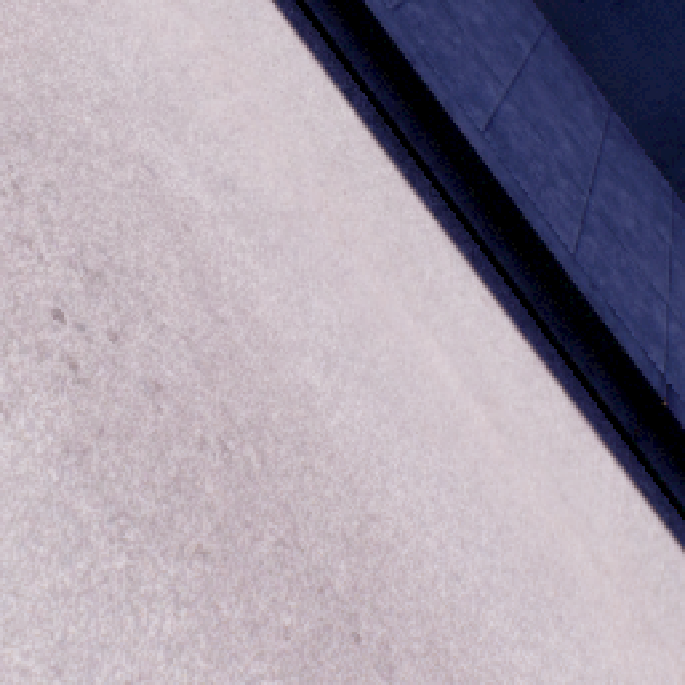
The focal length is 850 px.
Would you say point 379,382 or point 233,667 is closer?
point 233,667

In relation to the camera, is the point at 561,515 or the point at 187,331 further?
the point at 561,515

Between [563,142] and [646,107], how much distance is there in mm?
2527

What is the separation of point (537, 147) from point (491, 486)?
3.69 metres

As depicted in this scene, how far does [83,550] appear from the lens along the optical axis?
3.17m

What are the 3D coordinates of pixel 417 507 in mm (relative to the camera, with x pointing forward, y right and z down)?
(4917, 333, 823)

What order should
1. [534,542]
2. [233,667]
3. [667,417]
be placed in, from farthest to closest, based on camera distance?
[667,417] → [534,542] → [233,667]

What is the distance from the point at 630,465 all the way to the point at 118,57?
197 inches

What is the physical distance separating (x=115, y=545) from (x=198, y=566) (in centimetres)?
41

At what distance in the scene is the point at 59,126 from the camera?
3800 millimetres

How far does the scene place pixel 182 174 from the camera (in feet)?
14.4

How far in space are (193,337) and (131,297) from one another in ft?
1.23

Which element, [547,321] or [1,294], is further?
[547,321]

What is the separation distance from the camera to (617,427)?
7367mm

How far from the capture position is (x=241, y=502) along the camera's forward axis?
389 centimetres

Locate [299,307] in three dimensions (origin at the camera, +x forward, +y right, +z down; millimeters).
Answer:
(4772, -258, -206)

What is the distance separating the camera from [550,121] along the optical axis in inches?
343

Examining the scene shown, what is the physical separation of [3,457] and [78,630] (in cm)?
64

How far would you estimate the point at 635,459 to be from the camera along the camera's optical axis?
292 inches

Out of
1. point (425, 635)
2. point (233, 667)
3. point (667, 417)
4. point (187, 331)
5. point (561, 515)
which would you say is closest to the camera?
point (233, 667)

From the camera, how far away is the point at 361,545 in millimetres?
4435

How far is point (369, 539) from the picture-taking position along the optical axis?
4.50 metres

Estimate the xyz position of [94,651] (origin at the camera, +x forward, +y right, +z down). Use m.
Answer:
(3.08, -0.88, 1.05)
